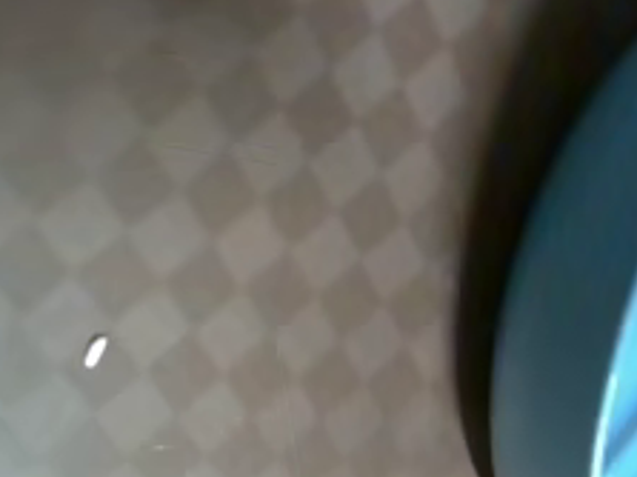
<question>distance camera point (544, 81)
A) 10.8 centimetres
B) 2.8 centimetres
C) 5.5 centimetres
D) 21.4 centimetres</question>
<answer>D)</answer>
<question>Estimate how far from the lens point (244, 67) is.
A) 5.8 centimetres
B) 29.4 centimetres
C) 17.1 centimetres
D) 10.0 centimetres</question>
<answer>C)</answer>
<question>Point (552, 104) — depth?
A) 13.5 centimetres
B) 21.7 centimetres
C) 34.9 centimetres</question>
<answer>B)</answer>
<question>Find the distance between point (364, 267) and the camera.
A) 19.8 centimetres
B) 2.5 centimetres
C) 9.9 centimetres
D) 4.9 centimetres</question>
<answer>A)</answer>
